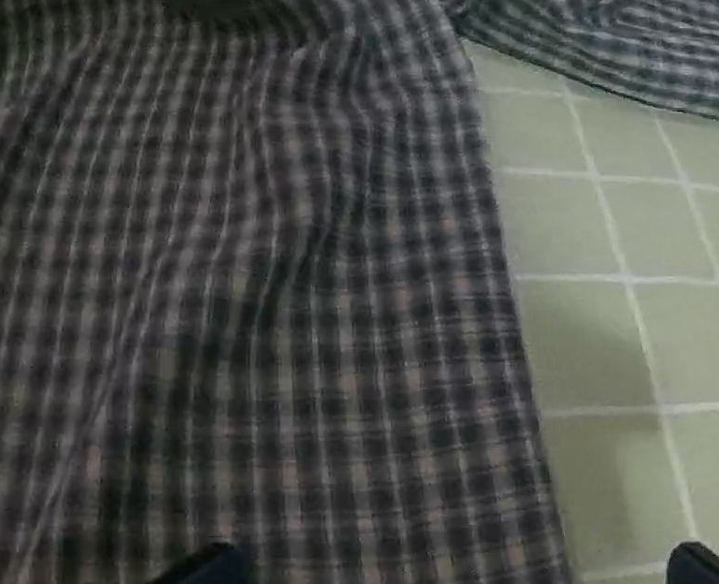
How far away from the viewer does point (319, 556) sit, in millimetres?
136mm
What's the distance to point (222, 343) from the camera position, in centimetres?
16cm
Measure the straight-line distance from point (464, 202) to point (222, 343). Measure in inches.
3in
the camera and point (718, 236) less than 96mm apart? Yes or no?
no
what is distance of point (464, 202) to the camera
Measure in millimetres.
193mm
